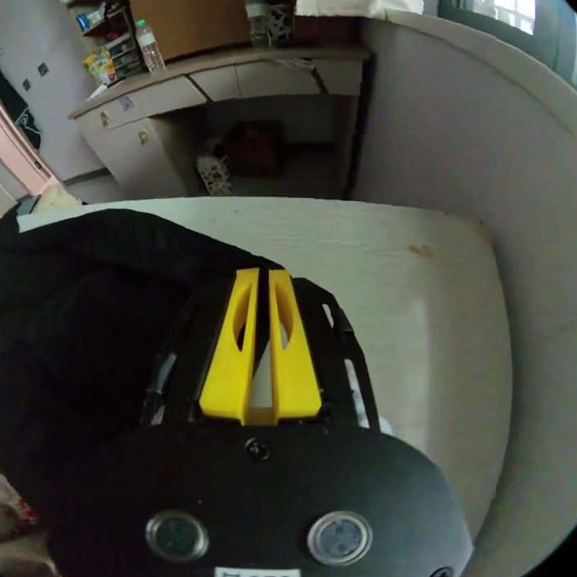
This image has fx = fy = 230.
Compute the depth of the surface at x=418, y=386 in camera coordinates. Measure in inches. From where the picture was taken, the surface at x=418, y=386 is about 7.1 inches away.
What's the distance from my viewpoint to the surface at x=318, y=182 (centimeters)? The estimated depth of the surface at x=318, y=182 from the camera is 139.0 centimeters.
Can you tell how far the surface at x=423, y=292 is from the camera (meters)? The estimated depth of the surface at x=423, y=292 from the camera is 0.212 meters.
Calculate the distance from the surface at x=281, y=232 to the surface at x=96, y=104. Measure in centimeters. The direct distance between the surface at x=281, y=232 and the surface at x=96, y=104 works out to 124.2 centimeters.
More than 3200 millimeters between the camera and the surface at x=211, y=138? no
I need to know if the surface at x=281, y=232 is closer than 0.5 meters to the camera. yes
